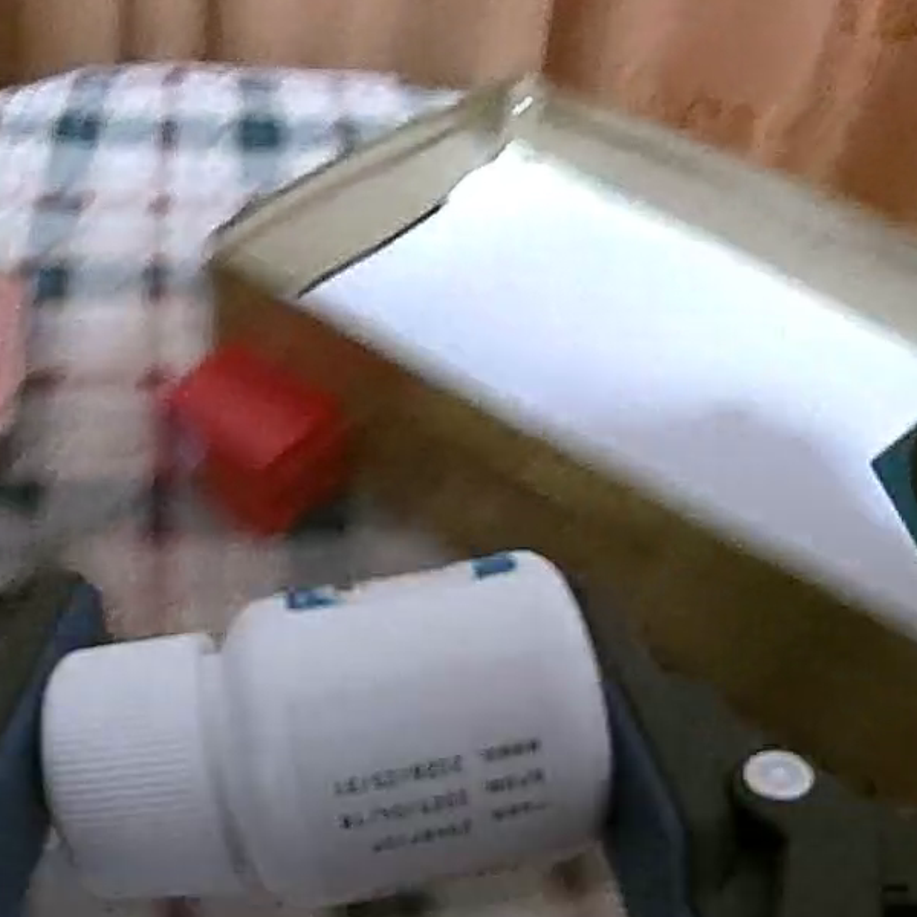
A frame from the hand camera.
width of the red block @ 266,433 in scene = 0.038 m.
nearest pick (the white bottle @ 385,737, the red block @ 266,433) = The white bottle.
